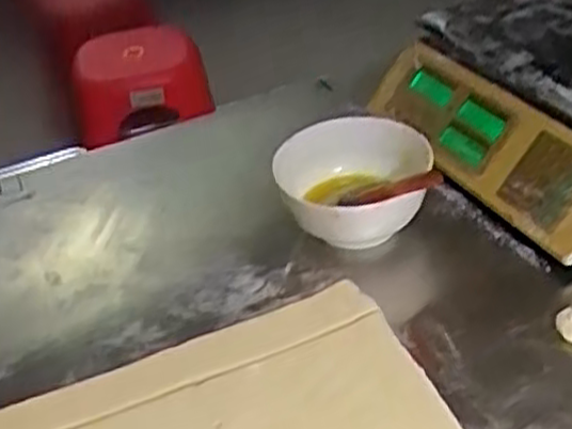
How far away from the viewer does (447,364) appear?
0.667m

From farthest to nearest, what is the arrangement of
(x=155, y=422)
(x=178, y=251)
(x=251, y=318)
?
(x=178, y=251)
(x=251, y=318)
(x=155, y=422)

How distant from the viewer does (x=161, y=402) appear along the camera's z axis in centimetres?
64.3

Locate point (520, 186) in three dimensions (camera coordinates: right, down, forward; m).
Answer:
(0.229, -0.028, 0.789)

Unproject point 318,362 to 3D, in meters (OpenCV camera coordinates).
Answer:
(0.027, 0.123, 0.671)

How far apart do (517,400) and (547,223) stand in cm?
20.0

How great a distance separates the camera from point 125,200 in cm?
93.0

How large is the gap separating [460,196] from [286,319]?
0.852 feet

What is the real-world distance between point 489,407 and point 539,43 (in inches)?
18.40

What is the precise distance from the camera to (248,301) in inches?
29.72

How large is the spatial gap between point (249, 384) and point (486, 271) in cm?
26.1

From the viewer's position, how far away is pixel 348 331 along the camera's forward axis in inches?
27.47

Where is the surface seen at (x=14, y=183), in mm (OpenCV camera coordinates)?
(-328, -38, 978)

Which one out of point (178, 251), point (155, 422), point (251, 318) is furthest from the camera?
point (178, 251)

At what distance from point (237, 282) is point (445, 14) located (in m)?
0.433

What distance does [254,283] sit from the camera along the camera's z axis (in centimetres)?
77.8

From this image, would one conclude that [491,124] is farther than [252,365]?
Yes

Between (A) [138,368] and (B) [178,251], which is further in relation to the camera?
(B) [178,251]

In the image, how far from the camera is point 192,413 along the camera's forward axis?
632 mm

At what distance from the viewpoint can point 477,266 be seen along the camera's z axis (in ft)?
2.555

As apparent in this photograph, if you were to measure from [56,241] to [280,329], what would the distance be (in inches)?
11.30

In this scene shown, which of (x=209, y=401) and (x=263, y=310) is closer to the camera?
(x=209, y=401)

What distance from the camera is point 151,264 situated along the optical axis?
2.667 ft
